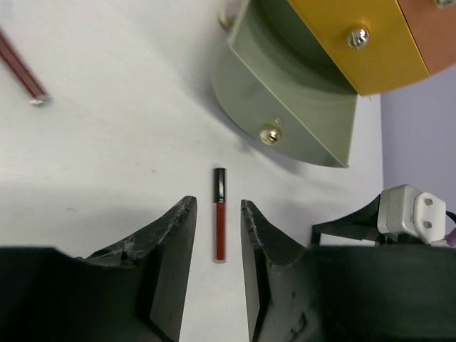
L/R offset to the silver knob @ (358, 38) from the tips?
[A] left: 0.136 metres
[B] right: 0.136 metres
B
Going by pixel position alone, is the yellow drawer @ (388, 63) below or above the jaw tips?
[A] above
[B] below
A
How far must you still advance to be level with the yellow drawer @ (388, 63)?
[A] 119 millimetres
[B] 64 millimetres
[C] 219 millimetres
C
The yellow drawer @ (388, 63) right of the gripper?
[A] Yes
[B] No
A
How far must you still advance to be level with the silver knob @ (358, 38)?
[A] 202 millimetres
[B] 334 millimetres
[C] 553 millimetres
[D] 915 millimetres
A
